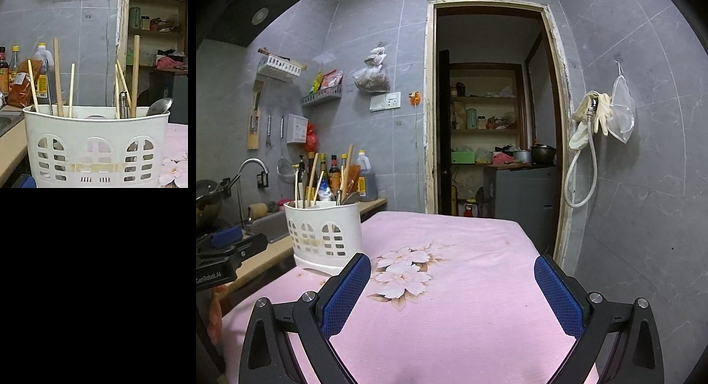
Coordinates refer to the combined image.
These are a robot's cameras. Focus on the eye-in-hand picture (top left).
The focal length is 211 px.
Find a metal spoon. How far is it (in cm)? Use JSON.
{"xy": [160, 106], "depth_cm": 26.4}
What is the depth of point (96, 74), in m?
0.899
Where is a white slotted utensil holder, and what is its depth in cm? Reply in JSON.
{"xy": [96, 158], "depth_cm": 23.9}
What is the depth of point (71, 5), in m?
0.808
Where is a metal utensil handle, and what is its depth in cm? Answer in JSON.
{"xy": [123, 104], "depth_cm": 29.2}
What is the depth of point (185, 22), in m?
1.980
